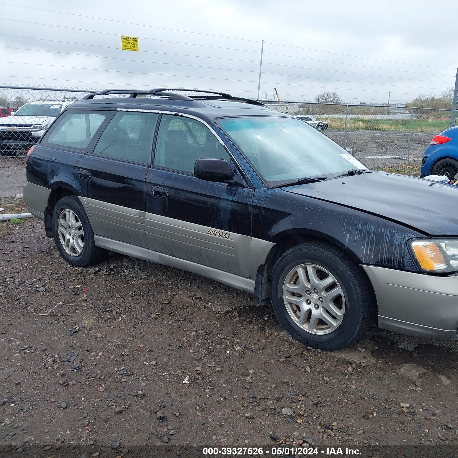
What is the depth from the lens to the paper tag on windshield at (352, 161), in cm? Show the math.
Opposite edges: (339, 154), (368, 169)
True size across the view ≈ 30.8 cm
Apparent size = √((368 − 339)² + (169 − 154)²) = 33 px
Focal length ≈ 460 px
Depth = focal length × true size / apparent size = 460 × 30.8 / 33 = 429.3 cm
